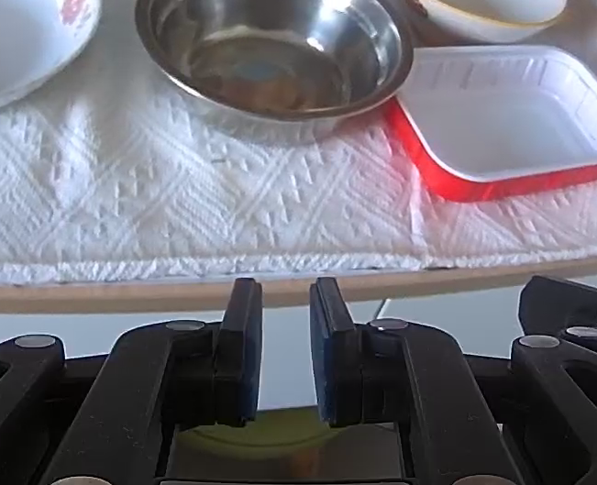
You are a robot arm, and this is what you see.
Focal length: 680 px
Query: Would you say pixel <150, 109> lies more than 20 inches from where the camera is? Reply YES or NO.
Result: NO
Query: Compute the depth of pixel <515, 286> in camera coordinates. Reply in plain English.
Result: 16.1 inches or so.
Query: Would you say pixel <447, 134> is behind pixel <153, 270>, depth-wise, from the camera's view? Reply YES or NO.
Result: YES
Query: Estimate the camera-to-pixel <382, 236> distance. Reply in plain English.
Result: Depth: 15.3 inches.
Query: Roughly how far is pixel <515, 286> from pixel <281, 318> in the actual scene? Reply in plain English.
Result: Around 5.8 inches, point to point.
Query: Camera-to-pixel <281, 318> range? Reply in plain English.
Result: About 15.0 inches.
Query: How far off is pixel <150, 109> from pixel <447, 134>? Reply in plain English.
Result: Approximately 7.7 inches.
